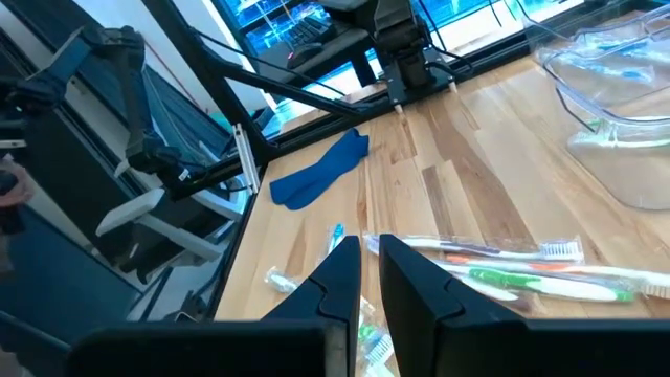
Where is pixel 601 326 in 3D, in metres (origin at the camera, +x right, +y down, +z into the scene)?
(0.027, 0.014, 0.035)

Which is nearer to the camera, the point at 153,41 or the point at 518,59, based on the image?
the point at 518,59

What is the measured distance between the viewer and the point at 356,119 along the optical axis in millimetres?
700

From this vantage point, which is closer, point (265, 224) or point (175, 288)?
point (265, 224)

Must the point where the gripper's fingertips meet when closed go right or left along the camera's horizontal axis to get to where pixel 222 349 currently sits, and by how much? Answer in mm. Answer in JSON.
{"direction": "left", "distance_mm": 23}

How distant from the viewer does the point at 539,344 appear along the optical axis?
0.035m

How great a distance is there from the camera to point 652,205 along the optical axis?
306 millimetres

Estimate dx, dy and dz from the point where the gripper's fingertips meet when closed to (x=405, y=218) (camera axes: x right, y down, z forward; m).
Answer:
(0.071, 0.020, 0.327)

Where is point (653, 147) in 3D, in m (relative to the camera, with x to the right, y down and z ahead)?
(0.324, -0.042, 0.350)

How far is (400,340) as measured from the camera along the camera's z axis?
81mm

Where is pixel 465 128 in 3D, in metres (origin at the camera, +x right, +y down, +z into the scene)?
(0.192, -0.093, 0.526)

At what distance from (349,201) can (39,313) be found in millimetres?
1980

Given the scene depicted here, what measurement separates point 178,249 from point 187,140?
44.0 cm

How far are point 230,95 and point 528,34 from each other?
55.8 cm

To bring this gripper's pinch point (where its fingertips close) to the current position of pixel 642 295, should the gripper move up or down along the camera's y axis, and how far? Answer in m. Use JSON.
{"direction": "down", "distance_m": 0.064}

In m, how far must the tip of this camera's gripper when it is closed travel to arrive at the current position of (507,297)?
0.245

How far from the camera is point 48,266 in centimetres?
182.5

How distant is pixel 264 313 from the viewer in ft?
1.384

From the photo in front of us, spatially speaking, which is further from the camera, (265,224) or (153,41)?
(153,41)

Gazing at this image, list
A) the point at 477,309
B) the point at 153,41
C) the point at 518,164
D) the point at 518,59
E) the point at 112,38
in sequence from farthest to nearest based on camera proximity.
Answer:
the point at 153,41 > the point at 112,38 > the point at 518,59 > the point at 518,164 > the point at 477,309

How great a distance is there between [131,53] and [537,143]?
31.23 inches

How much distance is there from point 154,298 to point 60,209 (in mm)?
934

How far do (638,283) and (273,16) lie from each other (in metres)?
3.764

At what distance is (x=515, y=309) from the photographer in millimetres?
289

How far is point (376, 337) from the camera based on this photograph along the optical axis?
0.324 meters

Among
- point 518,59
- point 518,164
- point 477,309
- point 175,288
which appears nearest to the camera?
point 477,309

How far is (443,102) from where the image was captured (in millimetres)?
618
